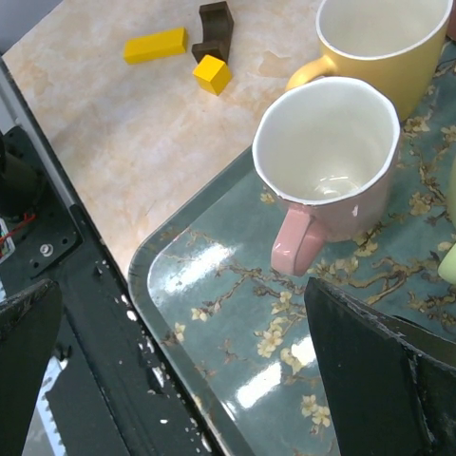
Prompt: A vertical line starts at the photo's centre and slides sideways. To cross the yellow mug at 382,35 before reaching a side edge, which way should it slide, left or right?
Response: right

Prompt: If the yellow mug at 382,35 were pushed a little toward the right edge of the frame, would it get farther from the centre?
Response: yes

